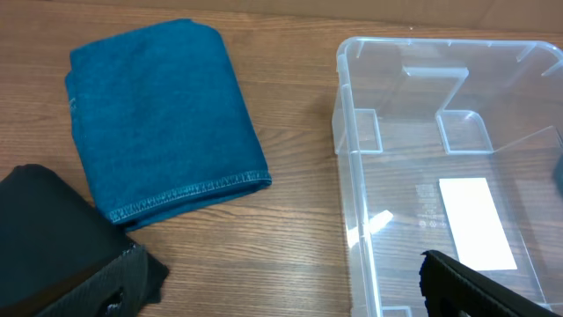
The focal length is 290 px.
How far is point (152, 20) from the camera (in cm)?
52.8
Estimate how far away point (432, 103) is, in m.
0.419
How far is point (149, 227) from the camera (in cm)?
37.0
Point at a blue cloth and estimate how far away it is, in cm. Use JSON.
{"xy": [169, 148], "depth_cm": 35.6}
